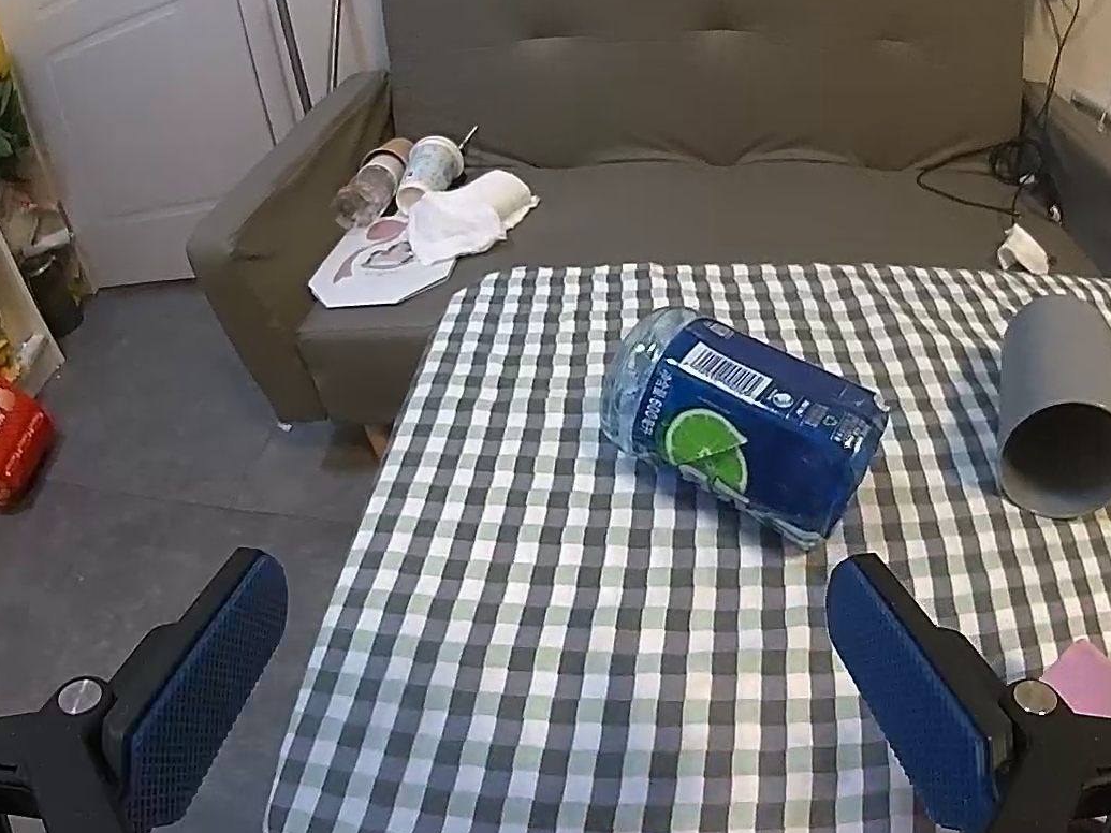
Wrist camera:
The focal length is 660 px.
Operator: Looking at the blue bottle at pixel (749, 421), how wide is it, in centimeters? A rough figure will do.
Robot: My estimate is 6 cm.
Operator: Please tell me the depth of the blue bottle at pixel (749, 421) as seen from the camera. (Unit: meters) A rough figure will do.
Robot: Roughly 0.24 m.
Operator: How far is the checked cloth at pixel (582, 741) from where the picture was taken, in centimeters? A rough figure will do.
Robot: Depth: 20 cm.
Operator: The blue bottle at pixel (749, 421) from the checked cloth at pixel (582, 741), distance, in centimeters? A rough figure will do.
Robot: Somewhere around 13 cm.
